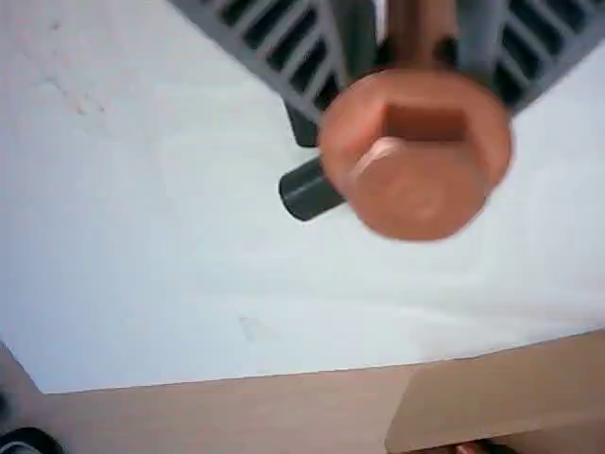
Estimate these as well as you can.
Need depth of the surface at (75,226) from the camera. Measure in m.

0.288 m or so.

